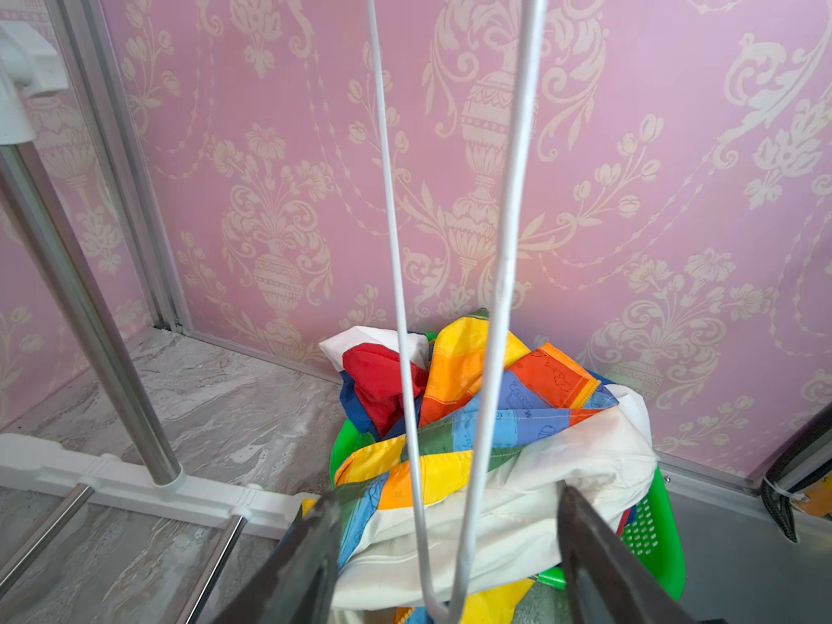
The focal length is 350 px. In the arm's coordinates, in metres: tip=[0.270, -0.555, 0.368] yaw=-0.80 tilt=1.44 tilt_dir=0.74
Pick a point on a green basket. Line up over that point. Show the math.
Green basket: pixel (658, 519)
Spot straight below the gripper: below the picture
Offset right in the picture ≈ 0.283 m
Offset up in the picture ≈ 0.142 m
Picture right, in the arm's axes = (cos(yaw), sin(yaw)) = (cos(-0.80), sin(-0.80)) = (0.697, -0.717)
Picture up, in the arm's axes = (-sin(yaw), cos(yaw)) = (0.717, 0.697)
Move = offset right × picture right + offset up × picture up = 0.283 × (0.697, -0.717) + 0.142 × (0.717, 0.697) = (0.299, -0.104) m
New position = tip + move = (0.270, -0.555) + (0.299, -0.104) = (0.569, -0.659) m
Length of the move = √(0.299² + (-0.104)²) = 0.317 m
Lined up before moving (within 0.02 m)? 0.317 ≥ 0.02, so no
